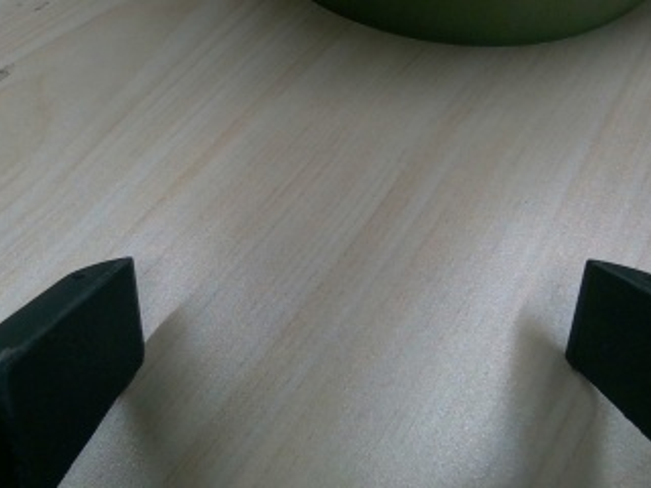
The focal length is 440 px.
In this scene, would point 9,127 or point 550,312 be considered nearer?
point 550,312

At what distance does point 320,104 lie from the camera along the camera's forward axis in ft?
0.430

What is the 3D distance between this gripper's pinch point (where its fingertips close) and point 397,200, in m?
0.023

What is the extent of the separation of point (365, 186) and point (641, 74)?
9.9 cm

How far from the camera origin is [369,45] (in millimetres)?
143

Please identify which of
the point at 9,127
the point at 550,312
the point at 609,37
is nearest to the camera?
the point at 550,312

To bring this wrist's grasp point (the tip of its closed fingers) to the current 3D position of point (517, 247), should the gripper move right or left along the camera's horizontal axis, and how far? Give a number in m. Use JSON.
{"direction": "right", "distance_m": 0.041}

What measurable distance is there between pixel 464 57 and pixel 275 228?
0.085 metres

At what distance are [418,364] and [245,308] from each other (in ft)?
0.135

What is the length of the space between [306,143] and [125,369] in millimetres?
76

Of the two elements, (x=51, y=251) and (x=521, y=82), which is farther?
(x=521, y=82)

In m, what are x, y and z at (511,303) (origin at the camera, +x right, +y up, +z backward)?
(0.044, -0.014, -0.105)

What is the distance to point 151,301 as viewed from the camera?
0.103 m

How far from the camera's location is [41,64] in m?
0.136

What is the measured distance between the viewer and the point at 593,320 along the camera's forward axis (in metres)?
0.082

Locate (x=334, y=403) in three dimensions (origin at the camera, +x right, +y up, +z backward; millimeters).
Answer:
(2, -34, -94)

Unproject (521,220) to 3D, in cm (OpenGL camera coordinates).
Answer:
(5.1, 0.6, -11.5)

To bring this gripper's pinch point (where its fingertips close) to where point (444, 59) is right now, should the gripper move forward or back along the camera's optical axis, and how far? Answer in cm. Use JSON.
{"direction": "forward", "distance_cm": 2.7}

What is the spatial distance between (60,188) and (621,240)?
14.7cm

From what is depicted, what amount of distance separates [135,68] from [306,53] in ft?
0.177

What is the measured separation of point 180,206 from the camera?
11.4 cm

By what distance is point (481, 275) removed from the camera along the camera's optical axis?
10.8 cm

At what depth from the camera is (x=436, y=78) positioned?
0.137 m

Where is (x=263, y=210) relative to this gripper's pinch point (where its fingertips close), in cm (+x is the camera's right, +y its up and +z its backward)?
(-2.3, 1.6, -0.1)

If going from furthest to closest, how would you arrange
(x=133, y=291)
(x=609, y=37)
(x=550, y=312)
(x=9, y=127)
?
(x=609, y=37) → (x=9, y=127) → (x=550, y=312) → (x=133, y=291)

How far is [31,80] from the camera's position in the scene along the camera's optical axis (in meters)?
0.133

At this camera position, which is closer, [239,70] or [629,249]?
[629,249]
